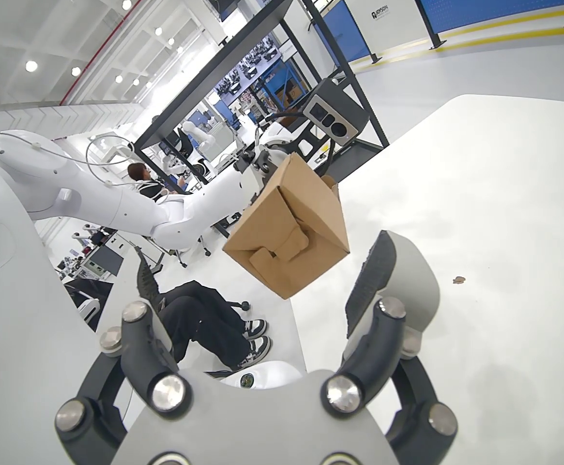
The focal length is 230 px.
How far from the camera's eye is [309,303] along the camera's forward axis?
0.436 meters

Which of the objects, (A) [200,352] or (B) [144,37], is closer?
(A) [200,352]

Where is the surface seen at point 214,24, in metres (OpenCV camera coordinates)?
(-1.237, -3.795, 3.897)

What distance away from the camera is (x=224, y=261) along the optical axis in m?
2.056

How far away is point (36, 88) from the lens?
328.7cm

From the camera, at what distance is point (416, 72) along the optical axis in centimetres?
221.8

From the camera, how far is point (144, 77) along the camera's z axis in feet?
14.503

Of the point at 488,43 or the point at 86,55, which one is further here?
the point at 86,55

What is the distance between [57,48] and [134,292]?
5477 millimetres

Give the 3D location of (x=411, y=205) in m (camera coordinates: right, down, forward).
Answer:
(0.236, -0.046, 0.440)

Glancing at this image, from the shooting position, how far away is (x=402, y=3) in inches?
87.07

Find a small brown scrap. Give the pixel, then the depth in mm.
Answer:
[458,279], 312 mm

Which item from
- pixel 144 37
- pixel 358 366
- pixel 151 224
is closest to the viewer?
pixel 358 366

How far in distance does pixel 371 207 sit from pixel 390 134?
156.0 cm

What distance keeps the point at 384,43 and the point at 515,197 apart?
3567mm

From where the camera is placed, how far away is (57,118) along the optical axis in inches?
126.19

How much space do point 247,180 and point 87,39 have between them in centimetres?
564.0

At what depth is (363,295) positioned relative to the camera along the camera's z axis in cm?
8.9
